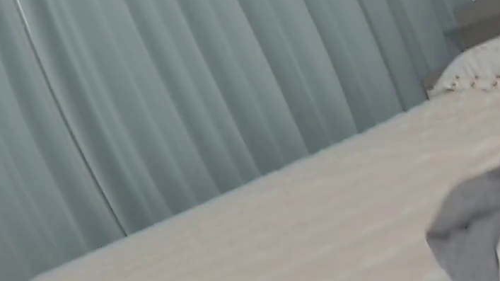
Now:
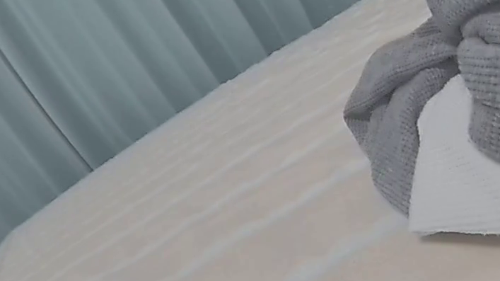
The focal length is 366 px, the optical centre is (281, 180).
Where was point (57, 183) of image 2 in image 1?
[88, 239]
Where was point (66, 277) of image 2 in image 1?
out of view
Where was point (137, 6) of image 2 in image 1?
[195, 86]
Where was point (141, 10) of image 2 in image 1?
[198, 91]
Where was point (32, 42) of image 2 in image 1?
[89, 99]
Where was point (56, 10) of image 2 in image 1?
[118, 75]
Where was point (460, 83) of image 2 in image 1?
out of view
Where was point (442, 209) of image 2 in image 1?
out of view
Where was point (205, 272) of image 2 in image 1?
out of view
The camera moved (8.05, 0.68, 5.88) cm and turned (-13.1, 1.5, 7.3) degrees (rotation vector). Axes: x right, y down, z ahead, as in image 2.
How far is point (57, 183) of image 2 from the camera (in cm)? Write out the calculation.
Match in image 1: (88, 239)
Lens distortion: too large to triangulate
Estimated depth ≈ 131.1 cm
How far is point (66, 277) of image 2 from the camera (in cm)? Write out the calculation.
Match in image 1: out of view, so can't triangulate
Estimated depth ≈ 40.6 cm
